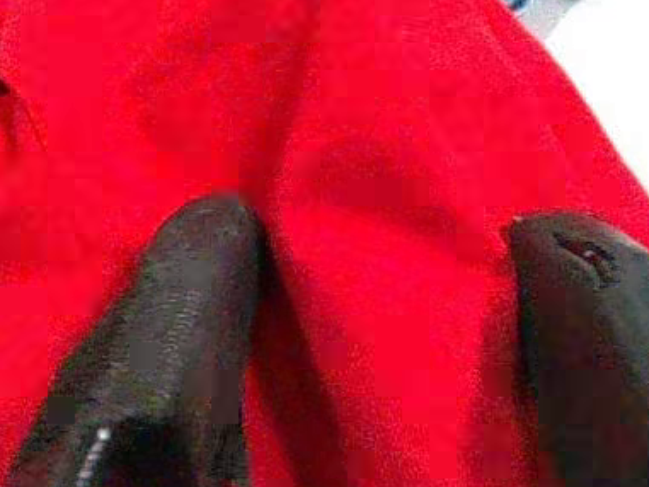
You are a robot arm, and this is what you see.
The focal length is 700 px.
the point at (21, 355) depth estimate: 0.096 m
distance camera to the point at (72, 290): 0.100 m
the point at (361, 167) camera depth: 0.093 m
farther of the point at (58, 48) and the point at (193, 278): the point at (58, 48)
